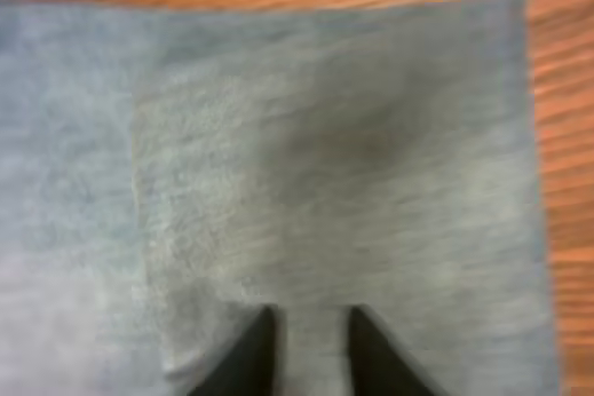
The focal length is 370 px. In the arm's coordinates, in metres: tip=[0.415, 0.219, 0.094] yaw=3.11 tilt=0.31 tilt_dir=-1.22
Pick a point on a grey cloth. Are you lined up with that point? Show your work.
Grey cloth: pixel (216, 163)
Where the gripper would land: (334, 229)
Gap right in the picture: about -0.063 m
Gap up in the picture: about 0.033 m
Picture right, in the arm's axes = (cos(yaw), sin(yaw)) = (cos(3.11), sin(3.11)) = (-1.000, 0.032)
Picture up, in the arm's axes = (-sin(yaw), cos(yaw)) = (-0.032, -1.000)
Move = gap right * picture right + gap up * picture up = -0.063 * (-1.000, 0.032) + 0.033 * (-0.032, -1.000) = (0.062, -0.035) m
Goal = tip + move = (0.415, 0.219) + (0.062, -0.035) = (0.477, 0.184) m
Distance to move = sqrt(0.062^2 + (-0.035)^2) = 0.071 m
Lined up (within 0.02 m)? 0.071 >= 0.02, so no
